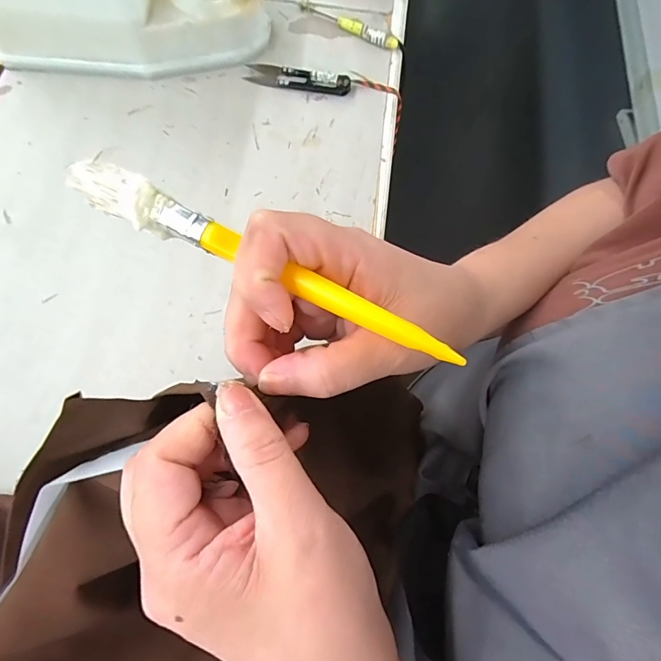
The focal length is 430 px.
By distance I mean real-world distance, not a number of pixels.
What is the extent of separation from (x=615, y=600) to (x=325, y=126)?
40.0cm

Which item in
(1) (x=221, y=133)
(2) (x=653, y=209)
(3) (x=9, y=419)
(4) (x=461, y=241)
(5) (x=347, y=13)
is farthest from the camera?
(4) (x=461, y=241)

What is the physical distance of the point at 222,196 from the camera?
0.38m

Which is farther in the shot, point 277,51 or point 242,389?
point 277,51

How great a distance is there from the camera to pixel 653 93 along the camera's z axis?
1303mm

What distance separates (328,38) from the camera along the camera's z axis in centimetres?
43.8

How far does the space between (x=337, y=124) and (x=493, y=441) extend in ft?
1.06

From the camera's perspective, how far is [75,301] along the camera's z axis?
341 mm

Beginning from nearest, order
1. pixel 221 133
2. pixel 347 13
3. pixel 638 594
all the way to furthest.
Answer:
1. pixel 638 594
2. pixel 221 133
3. pixel 347 13

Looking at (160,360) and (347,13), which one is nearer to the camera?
(160,360)

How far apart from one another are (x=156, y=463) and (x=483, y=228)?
82.07 inches

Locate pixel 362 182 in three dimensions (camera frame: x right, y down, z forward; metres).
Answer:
(0.029, -0.134, 0.386)

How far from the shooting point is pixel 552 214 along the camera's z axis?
28.9cm

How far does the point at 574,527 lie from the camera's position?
0.15 m

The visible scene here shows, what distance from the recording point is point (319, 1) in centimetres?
45.1

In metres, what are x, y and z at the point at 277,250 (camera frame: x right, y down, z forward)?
(-0.019, -0.029, 0.153)

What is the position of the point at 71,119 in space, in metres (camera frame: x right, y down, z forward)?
(-0.239, -0.195, 0.395)

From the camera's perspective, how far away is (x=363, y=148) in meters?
0.40

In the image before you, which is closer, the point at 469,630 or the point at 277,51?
the point at 469,630

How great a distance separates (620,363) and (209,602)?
18.3 cm

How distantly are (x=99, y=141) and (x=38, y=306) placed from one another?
16.1cm

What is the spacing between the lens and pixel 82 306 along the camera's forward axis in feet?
1.12

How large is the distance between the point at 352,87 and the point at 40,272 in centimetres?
32.6
